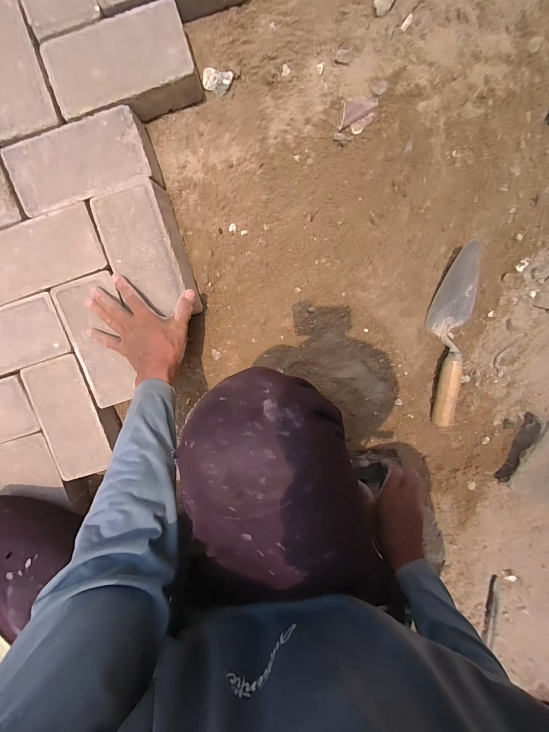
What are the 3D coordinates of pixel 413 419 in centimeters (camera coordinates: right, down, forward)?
(25.9, 10.0, 58.6)

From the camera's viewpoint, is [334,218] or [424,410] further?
[424,410]

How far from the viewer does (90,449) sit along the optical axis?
552 mm

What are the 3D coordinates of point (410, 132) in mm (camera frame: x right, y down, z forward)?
(227, -388, 524)

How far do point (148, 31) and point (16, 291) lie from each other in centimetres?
43.5

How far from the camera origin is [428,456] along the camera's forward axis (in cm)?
60.2

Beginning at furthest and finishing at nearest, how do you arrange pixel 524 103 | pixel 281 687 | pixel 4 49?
pixel 524 103 → pixel 4 49 → pixel 281 687

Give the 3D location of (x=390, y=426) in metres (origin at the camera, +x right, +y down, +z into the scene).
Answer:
(0.219, 0.114, 0.594)

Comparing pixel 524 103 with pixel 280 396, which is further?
pixel 524 103

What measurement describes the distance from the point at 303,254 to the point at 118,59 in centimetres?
38.3

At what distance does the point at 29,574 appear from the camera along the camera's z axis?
17.09 inches

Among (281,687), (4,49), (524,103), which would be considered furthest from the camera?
(524,103)

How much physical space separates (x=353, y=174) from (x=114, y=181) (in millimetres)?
383

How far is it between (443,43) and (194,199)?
0.473 m

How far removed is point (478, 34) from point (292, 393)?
27.42 inches

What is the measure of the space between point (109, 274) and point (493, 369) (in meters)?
0.677

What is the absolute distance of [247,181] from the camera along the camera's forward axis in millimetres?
539

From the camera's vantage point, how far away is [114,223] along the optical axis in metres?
0.489

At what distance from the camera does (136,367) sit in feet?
1.532

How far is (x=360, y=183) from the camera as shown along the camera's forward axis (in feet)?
1.728

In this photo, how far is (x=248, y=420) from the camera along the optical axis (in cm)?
20.8

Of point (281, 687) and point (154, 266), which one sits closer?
point (281, 687)

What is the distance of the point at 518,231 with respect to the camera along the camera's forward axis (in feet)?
1.744
